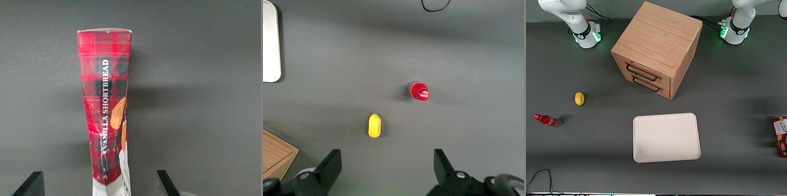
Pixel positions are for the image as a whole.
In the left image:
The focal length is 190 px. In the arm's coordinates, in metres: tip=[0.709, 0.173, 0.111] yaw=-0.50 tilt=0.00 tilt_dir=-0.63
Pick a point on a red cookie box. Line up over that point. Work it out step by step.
Red cookie box: pixel (107, 120)
Where the gripper would land: (98, 172)
Offset right in the image ~ 0.008 m
Offset up in the image ~ 0.045 m
Image right, in the arm's axes = (cos(yaw), sin(yaw)) = (cos(-0.50), sin(-0.50)) = (0.878, -0.479)
Image up, in the arm's axes = (-sin(yaw), cos(yaw)) = (0.479, 0.878)
Move = offset right * image right + offset up * image up = 0.008 * (0.878, -0.479) + 0.045 * (0.479, 0.878) = (0.029, 0.036) m
New position = tip + move = (0.709, 0.173) + (0.029, 0.036) = (0.738, 0.209) m
Distance to move = sqrt(0.029**2 + 0.036**2) = 0.046 m
Lined up before the move (within 0.02 m)? 0.046 >= 0.02, so no
